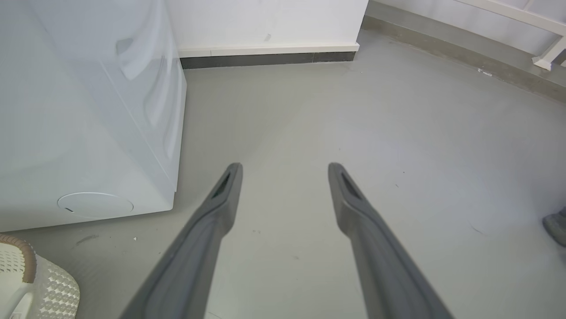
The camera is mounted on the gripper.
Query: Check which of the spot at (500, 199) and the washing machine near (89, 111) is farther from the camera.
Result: I'd go with the spot at (500, 199).
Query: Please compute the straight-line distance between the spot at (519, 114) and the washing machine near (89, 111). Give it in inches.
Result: About 51.7 inches.
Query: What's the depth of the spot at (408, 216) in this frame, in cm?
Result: The depth is 53.3 centimetres.
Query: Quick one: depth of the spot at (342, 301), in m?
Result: Around 0.413 metres.
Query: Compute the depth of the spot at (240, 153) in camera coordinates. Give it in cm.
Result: Depth: 61.9 centimetres.
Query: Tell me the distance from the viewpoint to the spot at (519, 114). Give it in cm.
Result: I'd say 83.2 centimetres.
